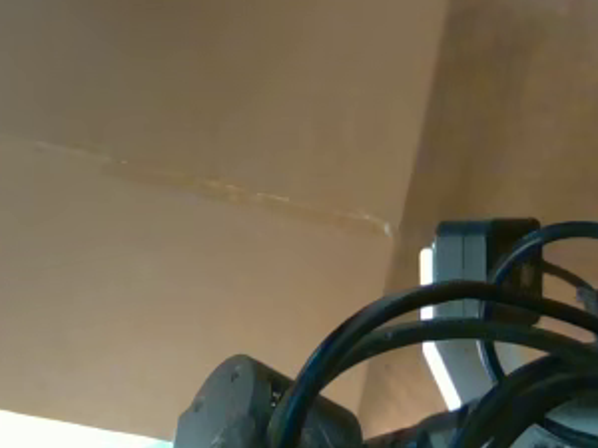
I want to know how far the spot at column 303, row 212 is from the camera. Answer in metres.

1.008 m.

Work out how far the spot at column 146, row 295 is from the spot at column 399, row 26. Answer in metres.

0.574 m.

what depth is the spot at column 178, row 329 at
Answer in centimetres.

99.0 cm.

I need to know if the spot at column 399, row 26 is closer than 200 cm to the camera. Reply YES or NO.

YES.

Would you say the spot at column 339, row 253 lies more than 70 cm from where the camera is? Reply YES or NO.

YES.

